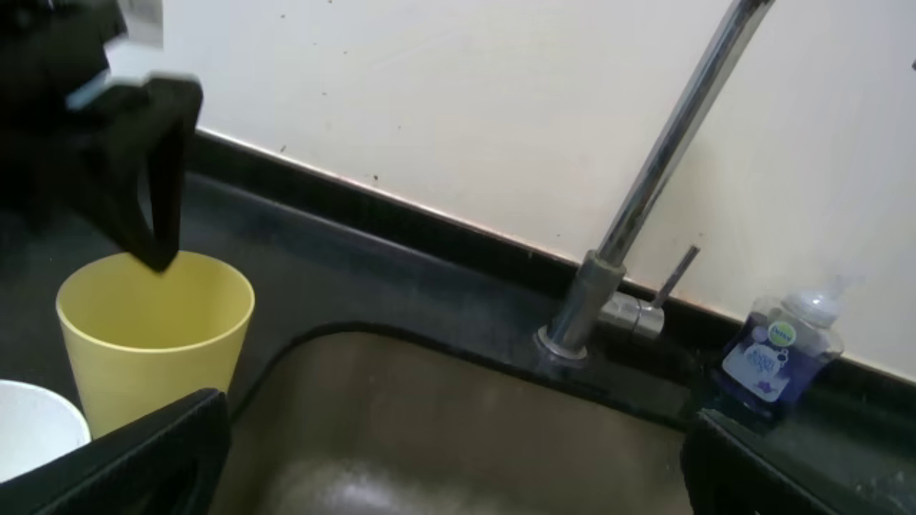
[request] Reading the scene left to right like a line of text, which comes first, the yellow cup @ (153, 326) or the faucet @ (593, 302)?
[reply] the yellow cup
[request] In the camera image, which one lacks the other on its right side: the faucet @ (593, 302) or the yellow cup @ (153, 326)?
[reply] the faucet
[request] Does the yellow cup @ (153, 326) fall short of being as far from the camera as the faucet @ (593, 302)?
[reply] yes
